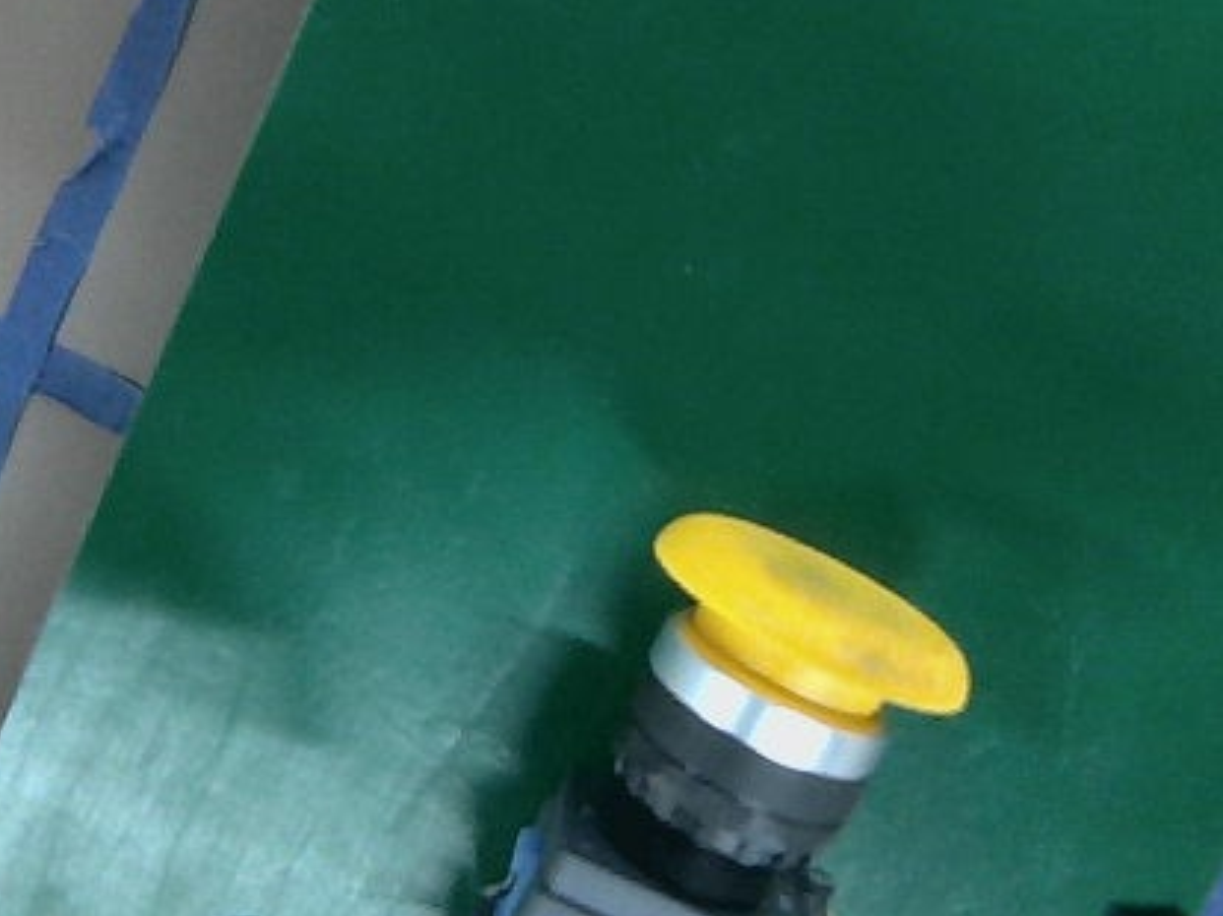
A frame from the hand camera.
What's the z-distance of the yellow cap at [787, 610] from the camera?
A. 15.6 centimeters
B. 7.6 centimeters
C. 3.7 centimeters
A.

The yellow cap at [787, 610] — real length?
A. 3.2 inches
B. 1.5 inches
B.

